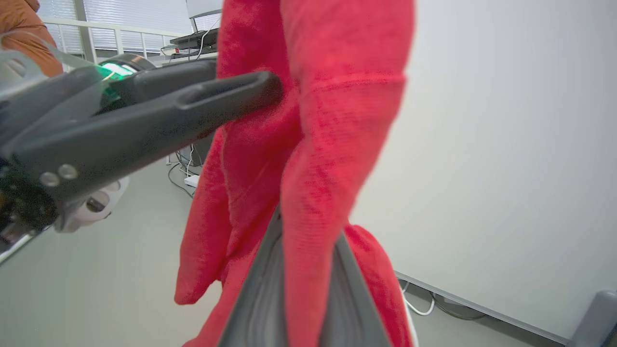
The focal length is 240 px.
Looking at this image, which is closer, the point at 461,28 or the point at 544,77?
the point at 544,77

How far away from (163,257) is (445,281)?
0.987 m

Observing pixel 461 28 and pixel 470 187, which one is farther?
pixel 470 187

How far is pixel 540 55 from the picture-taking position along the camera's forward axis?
419mm

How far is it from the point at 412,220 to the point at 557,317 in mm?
391

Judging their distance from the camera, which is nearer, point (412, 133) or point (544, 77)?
point (544, 77)

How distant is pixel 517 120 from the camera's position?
468mm

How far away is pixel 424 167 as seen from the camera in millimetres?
604

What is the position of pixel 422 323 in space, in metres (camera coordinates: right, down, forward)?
(0.335, 0.428, 0.658)

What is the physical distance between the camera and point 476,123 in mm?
513

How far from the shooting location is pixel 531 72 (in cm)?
43.4

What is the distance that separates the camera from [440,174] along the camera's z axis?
58.6cm

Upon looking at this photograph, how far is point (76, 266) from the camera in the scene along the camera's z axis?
2.799 feet

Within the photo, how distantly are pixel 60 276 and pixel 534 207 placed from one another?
1.453 m

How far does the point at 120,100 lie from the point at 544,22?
650mm

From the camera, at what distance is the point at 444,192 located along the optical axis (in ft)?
1.944

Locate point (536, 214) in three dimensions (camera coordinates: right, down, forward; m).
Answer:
(0.503, 0.090, 0.492)

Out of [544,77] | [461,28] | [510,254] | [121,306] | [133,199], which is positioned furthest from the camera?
[133,199]

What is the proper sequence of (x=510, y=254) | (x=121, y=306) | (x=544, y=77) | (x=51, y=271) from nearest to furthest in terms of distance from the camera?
(x=544, y=77) → (x=510, y=254) → (x=121, y=306) → (x=51, y=271)

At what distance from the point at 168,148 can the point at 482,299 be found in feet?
2.685

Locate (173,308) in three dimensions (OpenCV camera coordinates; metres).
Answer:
(-0.398, 0.406, 0.697)

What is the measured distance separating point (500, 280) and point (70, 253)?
1498 millimetres

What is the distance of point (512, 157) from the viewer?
19.34 inches
